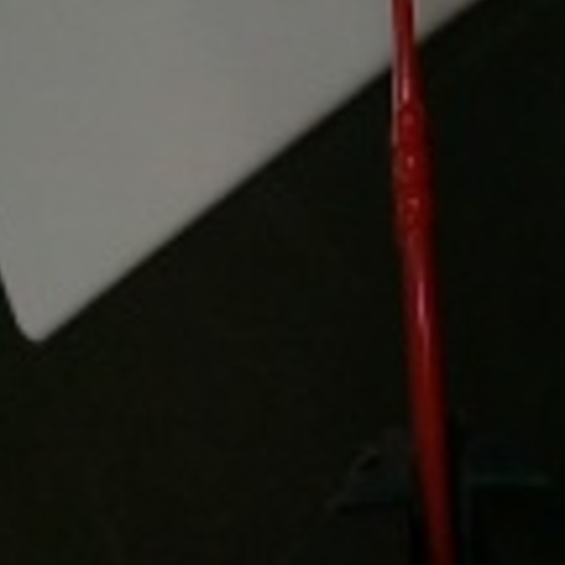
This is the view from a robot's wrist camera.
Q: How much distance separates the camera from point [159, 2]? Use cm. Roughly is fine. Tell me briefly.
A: Close to 26 centimetres.
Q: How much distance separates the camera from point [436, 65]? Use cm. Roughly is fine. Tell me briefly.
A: Close to 22 centimetres.
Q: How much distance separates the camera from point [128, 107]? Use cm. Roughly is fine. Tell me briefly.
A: Close to 26 centimetres.
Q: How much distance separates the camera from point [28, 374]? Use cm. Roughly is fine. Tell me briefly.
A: Close to 30 centimetres.
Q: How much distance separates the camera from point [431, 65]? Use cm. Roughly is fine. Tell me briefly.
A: Close to 22 centimetres.
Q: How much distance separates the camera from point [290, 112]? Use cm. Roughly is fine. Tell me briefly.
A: Close to 24 centimetres.
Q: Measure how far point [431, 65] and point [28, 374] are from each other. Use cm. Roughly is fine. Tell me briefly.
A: It comes to 16 centimetres.
